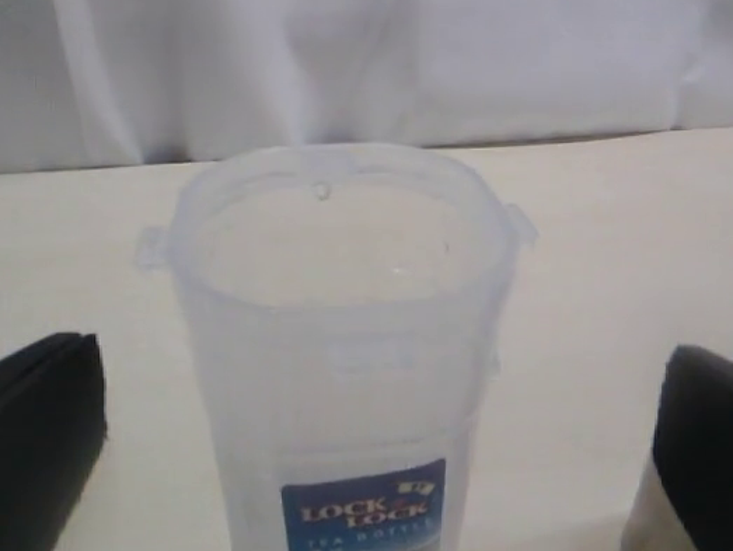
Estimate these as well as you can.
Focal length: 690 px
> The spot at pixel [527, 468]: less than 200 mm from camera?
nope
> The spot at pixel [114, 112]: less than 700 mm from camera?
yep
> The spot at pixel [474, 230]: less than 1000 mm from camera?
yep
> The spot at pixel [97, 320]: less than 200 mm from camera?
nope
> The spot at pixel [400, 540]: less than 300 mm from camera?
yep
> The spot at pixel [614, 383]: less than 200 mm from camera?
nope
